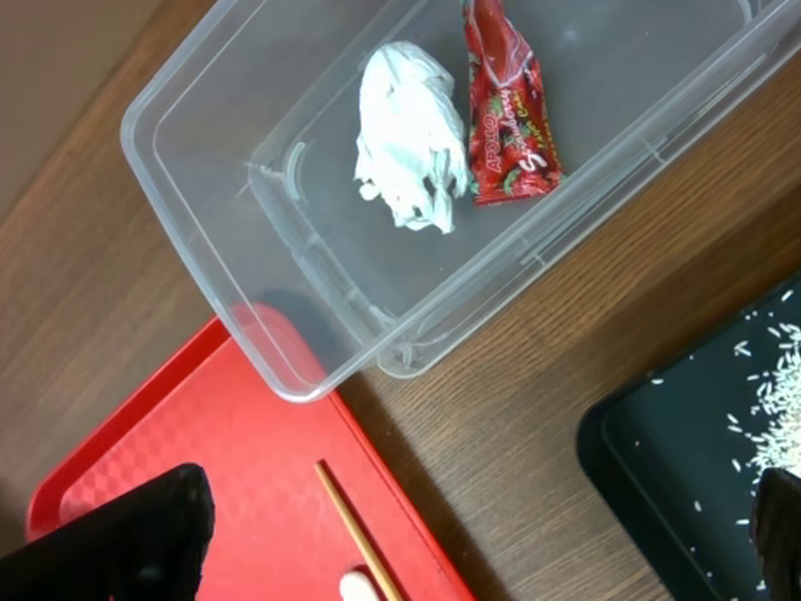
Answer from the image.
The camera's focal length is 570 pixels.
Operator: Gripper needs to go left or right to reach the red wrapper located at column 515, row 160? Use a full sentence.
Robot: Compared with the jaws, the red wrapper located at column 515, row 160 is off to the right.
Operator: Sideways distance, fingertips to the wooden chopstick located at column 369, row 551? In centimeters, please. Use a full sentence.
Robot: Measured left/right from the fingertips, the wooden chopstick located at column 369, row 551 sits 7.2 cm left.
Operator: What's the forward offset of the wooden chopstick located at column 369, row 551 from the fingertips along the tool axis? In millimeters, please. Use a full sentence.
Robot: The fingertips would come level with the wooden chopstick located at column 369, row 551 after a forward move of 180 mm.
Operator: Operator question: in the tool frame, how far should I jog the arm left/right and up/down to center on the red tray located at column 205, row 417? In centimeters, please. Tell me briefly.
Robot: You'd move 19.5 cm left and 17.7 cm down.
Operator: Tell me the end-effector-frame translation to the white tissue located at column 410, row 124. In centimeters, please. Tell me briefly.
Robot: Shift 4.1 cm left, 2.3 cm up and 25.5 cm forward.
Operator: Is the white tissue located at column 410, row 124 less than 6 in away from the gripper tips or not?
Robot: no
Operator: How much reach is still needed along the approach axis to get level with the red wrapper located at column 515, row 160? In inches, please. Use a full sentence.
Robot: Counting only the direction the gripper points, the red wrapper located at column 515, row 160 is ahead of the jaw tips by 9.4 in.
